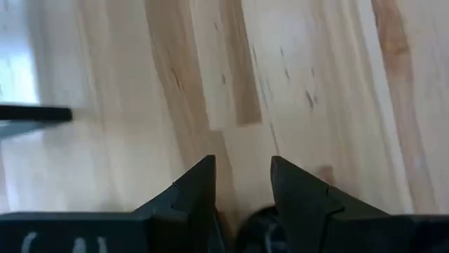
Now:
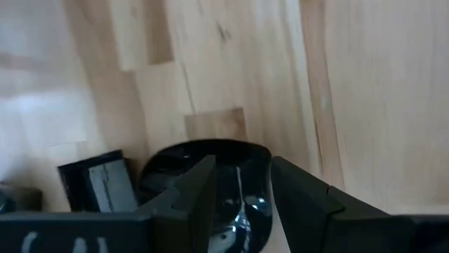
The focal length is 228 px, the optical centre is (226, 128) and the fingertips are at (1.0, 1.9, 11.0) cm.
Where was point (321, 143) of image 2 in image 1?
[416, 200]
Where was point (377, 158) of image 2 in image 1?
out of view
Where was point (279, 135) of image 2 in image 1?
[371, 192]
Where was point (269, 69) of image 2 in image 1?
[357, 130]
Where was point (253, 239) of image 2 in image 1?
out of view
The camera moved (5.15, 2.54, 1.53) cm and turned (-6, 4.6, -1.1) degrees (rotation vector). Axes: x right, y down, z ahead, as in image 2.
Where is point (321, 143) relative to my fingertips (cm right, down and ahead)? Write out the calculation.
Same point in image 1: (416, 200)
Lens distortion: small
Without the rotation = (416, 200) rotated by (6, -4.6, 1.1) degrees = (381, 174)
Shift in x = 381 - 321 = 60 px
Pixels from centre = 381 - 226 = 155 px
Depth = (focal length * move right - pixels from centre * move ahead) / shift = (228 * 5.15 - 155 * 1.53) / 60 = (1174.2 - 237.15) / 60 = 937.05 / 60 = 15.6 cm
Right of the camera = (x - centre x) * depth / focal length = (321 - 226) * 15.6 / 228 = 6.5 cm
Down from the camera = (y - centre y) * depth / focal length = (143 - 128) * 15.6 / 228 = 1.0 cm
Offset = (right, down, depth) - fingertips = (6.5, 1.0, 15.6) - (1.0, 1.9, 11.0) = (5.5, -0.9, 4.6) cm
Between the fingers? no
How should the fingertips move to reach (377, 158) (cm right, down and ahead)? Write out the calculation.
Same point in image 1: out of view, so can't triangulate
Estimated depth ~ 14.2 cm
Right of the camera = (x - centre x) * depth / focal length = (377 - 226) * 14.2 / 228 = 9.4 cm
Down from the camera = (y - centre y) * depth / focal length = (158 - 128) * 14.2 / 228 = 1.9 cm
Offset = (right, down, depth) - fingertips = (9.4, 1.9, 14.2) - (1.0, 1.9, 11.0) = (8.4, 0.0, 3.2) cm
Between the fingers? no
